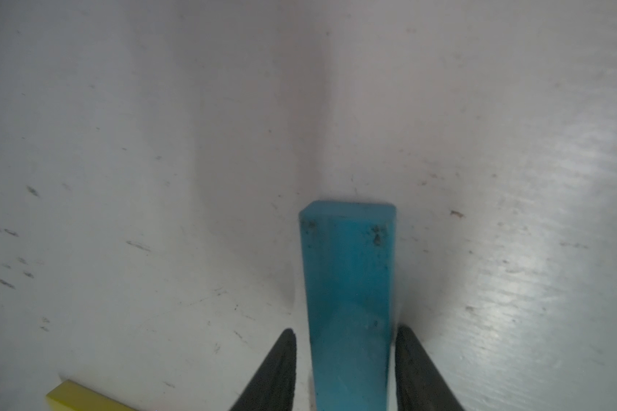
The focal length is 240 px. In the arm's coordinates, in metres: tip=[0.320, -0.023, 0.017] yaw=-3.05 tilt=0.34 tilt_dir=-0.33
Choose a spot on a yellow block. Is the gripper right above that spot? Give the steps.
Yellow block: pixel (70, 398)
Going straight down, the gripper lands at: (341, 336)
Error right in the image ≈ -0.194 m
Error up in the image ≈ -0.103 m
Image right, in the arm's axes = (cos(yaw), sin(yaw)) = (cos(-3.05), sin(-3.05)) = (-0.996, -0.091)
Image up, in the arm's axes = (-sin(yaw), cos(yaw)) = (0.091, -0.996)
Move = error right × image right + error up × image up = -0.194 × (-0.996, -0.091) + (-0.103) × (0.091, -0.996) = (0.184, 0.120) m
Target = tip + move = (0.320, -0.023) + (0.184, 0.120) = (0.504, 0.097) m
Length of the move = √(0.184² + 0.120²) = 0.220 m
Lined up (within 0.02 m)? 0.220 ≥ 0.02, so no
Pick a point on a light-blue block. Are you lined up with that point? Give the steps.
Light-blue block: pixel (348, 231)
Going straight down, the gripper lands at: (341, 336)
Error right in the image ≈ 0.003 m
Error up in the image ≈ 0.049 m
Image right, in the arm's axes = (cos(yaw), sin(yaw)) = (cos(-3.05), sin(-3.05)) = (-0.996, -0.091)
Image up, in the arm's axes = (-sin(yaw), cos(yaw)) = (0.091, -0.996)
Move = error right × image right + error up × image up = 0.003 × (-0.996, -0.091) + 0.049 × (0.091, -0.996) = (0.001, -0.049) m
Target = tip + move = (0.320, -0.023) + (0.001, -0.049) = (0.321, -0.072) m
Length of the move = √(0.001² + (-0.049)²) = 0.049 m
Lined up (within 0.02 m)? 0.049 ≥ 0.02, so no
